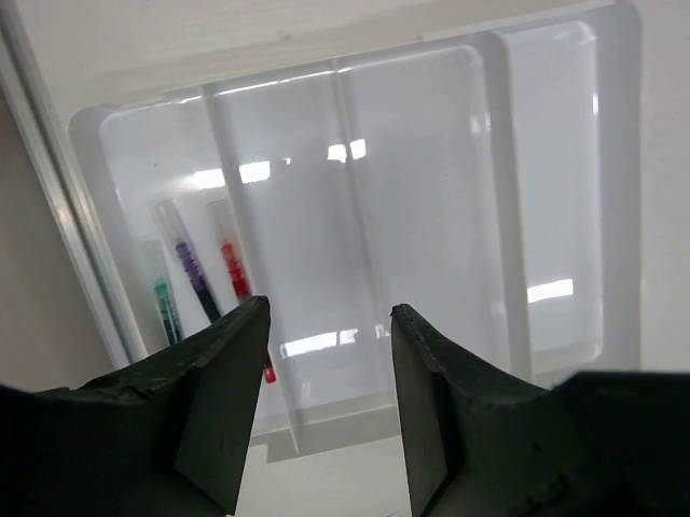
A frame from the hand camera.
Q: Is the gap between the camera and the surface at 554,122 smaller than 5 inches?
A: no
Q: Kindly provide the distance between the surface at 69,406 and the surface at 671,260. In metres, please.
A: Looks like 0.414 metres.
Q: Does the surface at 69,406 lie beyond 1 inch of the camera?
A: yes
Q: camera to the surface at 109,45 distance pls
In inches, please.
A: Roughly 10.2 inches.
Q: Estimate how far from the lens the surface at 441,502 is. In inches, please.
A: Somewhere near 3.1 inches.
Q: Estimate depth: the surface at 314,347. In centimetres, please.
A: 32.5 centimetres or so.
